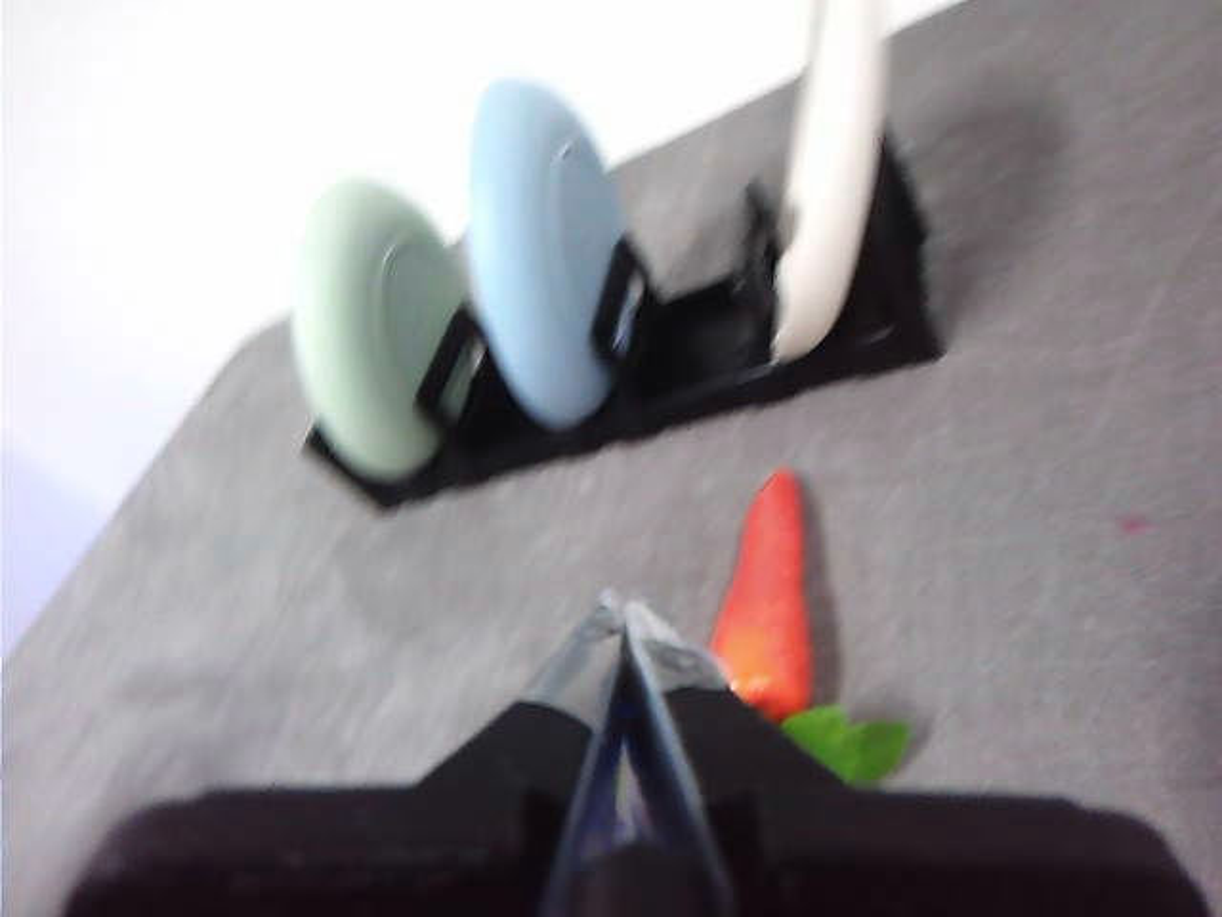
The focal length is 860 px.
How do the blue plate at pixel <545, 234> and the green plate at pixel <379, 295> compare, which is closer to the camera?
The blue plate is the nearer one.
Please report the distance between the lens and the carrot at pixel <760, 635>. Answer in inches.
The camera is 13.6 in from the carrot at pixel <760, 635>.
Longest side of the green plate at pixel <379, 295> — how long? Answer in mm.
Approximately 171 mm.
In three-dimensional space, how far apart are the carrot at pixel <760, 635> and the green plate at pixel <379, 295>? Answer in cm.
It's about 31.2 cm.
